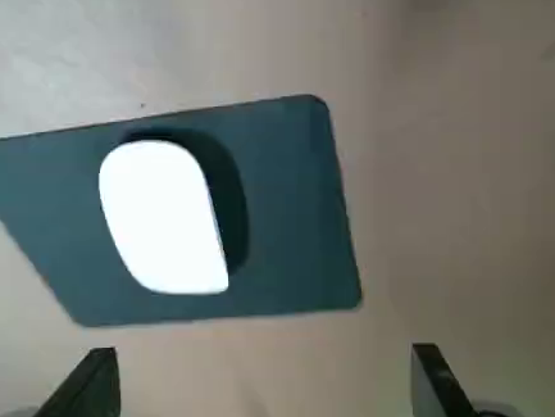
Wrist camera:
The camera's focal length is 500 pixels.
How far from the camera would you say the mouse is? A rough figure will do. about 269 millimetres
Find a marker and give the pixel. no marker visible
